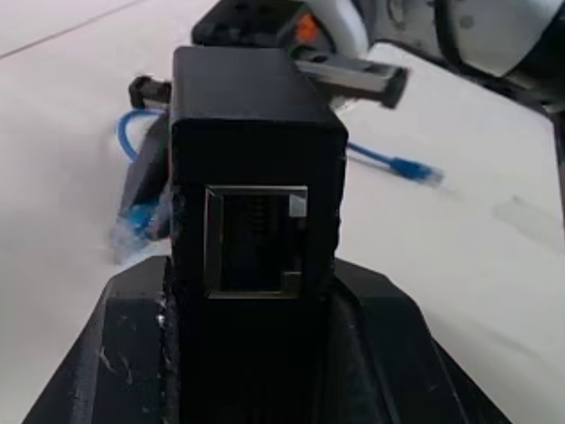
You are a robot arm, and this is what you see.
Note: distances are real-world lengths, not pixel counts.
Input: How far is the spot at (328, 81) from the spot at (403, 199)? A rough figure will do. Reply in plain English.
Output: Estimated: 7in.
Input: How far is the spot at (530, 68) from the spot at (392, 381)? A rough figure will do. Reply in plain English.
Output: Estimated: 10in.
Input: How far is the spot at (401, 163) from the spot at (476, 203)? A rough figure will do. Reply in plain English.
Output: Estimated: 2in.
